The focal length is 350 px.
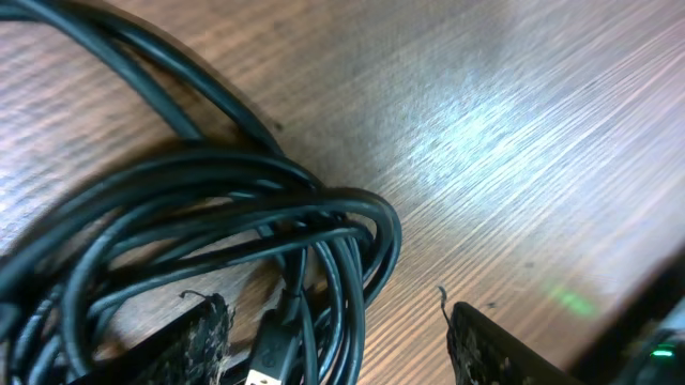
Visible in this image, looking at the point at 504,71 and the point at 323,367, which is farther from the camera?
the point at 504,71

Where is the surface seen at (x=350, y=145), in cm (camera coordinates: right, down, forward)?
(0.3, -1.7, 12.6)

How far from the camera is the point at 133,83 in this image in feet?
0.28

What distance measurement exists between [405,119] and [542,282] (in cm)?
17.0

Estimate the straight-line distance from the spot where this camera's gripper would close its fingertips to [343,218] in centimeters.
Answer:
3.2

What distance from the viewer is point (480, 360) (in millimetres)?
76

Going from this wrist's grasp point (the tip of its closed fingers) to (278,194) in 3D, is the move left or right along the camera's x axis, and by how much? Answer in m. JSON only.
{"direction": "left", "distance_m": 0.018}

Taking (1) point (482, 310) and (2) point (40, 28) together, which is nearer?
(2) point (40, 28)

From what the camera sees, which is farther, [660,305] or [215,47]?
[660,305]

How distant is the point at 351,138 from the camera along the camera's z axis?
12.5 cm

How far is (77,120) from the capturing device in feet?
0.28

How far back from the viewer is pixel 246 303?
128mm

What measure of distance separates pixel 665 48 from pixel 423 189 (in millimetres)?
182

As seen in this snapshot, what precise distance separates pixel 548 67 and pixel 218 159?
15.4 cm

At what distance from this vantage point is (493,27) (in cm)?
13.8

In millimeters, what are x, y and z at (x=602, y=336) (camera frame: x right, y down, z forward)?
(242, 134, 321)

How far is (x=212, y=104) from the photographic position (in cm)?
10.0

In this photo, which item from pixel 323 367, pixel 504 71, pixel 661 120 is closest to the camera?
pixel 323 367

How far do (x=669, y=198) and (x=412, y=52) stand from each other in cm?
29.6

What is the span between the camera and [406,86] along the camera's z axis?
5.05 inches

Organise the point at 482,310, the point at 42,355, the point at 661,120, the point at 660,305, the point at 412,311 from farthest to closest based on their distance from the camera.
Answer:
the point at 660,305 > the point at 661,120 > the point at 482,310 > the point at 412,311 > the point at 42,355

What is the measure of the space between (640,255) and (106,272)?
38.2 centimetres

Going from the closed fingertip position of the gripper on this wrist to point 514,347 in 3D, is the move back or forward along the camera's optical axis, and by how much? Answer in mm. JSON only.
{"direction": "back", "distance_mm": 28}

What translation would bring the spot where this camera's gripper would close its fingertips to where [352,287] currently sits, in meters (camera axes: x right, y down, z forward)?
(0.004, -0.001, 0.025)

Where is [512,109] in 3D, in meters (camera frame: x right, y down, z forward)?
(0.078, -0.039, 0.159)

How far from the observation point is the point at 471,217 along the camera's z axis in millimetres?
171

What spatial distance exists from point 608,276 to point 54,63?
36.1cm
